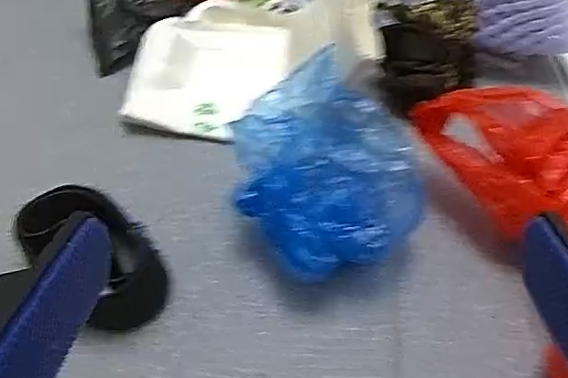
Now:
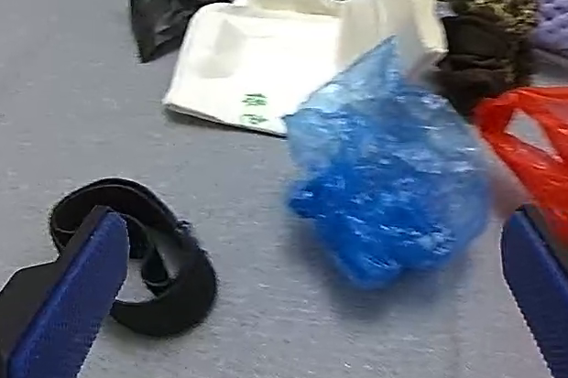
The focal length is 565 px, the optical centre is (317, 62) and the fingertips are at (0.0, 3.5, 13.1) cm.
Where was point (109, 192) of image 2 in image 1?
[68, 198]
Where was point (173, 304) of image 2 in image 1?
[129, 300]
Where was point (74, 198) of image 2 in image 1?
[36, 204]
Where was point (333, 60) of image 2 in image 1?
[280, 70]
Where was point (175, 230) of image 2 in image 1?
[127, 231]
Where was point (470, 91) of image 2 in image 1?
[412, 96]
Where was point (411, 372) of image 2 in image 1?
[355, 360]
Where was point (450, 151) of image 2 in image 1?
[385, 151]
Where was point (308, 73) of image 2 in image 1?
[255, 82]
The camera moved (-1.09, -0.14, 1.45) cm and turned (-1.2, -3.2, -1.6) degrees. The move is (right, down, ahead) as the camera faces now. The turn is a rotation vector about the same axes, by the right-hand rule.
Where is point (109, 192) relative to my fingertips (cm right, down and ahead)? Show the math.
Same point in image 1: (68, 198)
Lens distortion: too large to triangulate
Depth by eye ~ 18.9 cm
Right of the camera ~ -7.5 cm
Down from the camera ~ 4.7 cm
From the fingertips = (right, down, depth) - fingertips = (-7.5, 4.7, 18.9) - (0.0, 3.5, 13.1) = (-7.5, 1.2, 5.8) cm
Would the fingertips close on that exact spot? no
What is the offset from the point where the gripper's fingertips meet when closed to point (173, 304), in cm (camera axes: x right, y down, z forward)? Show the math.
Same point in image 1: (129, 300)
Lens distortion: too large to triangulate
Depth by eye ~ 16.4 cm
Right of the camera ~ -4.6 cm
Down from the camera ~ 7.7 cm
From the fingertips = (right, down, depth) - fingertips = (-4.6, 7.7, 16.4) - (0.0, 3.5, 13.1) = (-4.6, 4.2, 3.3) cm
Would the fingertips close on that exact spot? no
